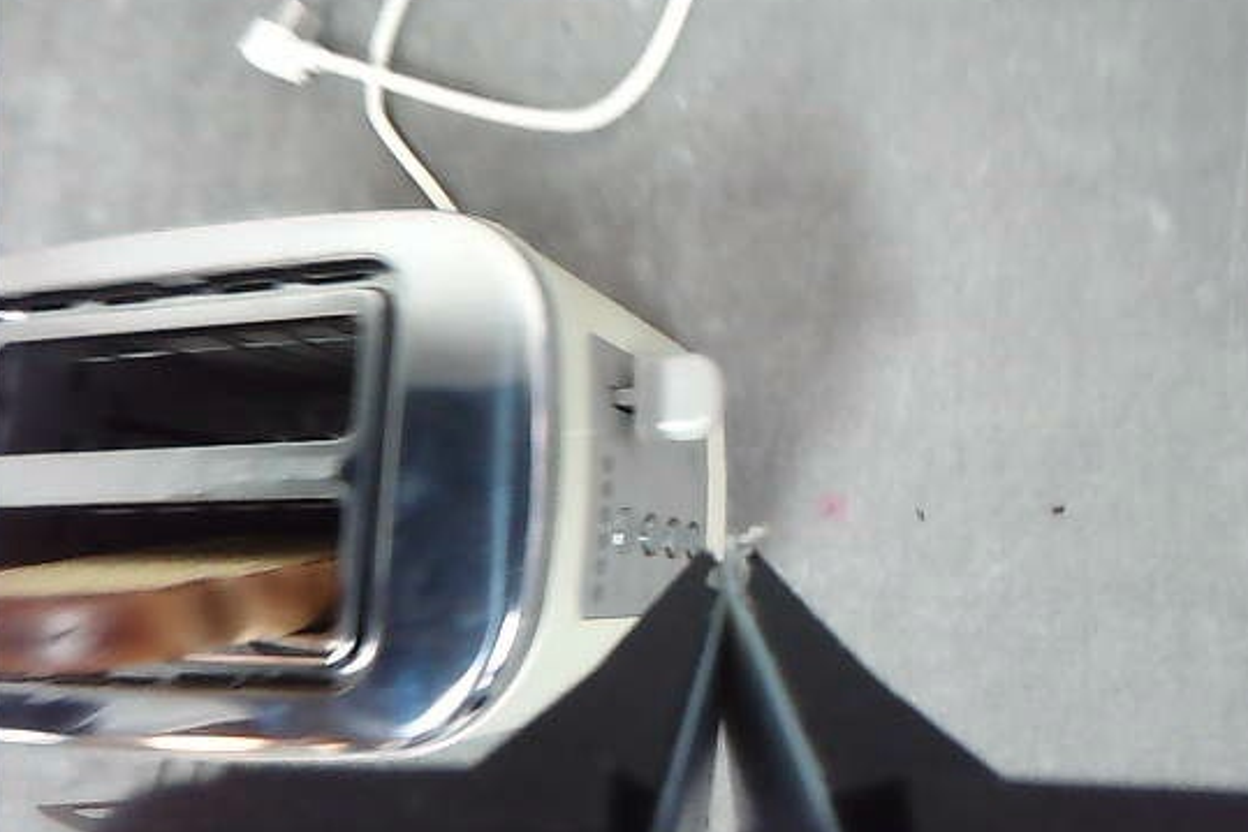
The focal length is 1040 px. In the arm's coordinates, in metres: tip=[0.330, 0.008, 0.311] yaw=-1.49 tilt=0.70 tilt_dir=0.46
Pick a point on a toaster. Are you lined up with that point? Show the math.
Toaster: at (390, 385)
Going straight down, the gripper lands at: (966, 636)
Gap right in the image ~ -0.140 m
Gap up in the image ~ 0.063 m
Image right, in the arm's axes = (cos(yaw), sin(yaw)) = (cos(-1.49), sin(-1.49)) = (0.081, -0.997)
Image up, in the arm's axes = (-sin(yaw), cos(yaw)) = (0.997, 0.081)
Move = gap right * image right + gap up * image up = -0.140 * (0.081, -0.997) + 0.063 * (0.997, 0.081) = (0.051, 0.145) m
New position = tip + move = (0.330, 0.008) + (0.051, 0.145) = (0.381, 0.153) m
Distance to move = sqrt(0.051**2 + 0.145**2) = 0.154 m
Lined up (within 0.02 m)? 0.154 >= 0.02, so no
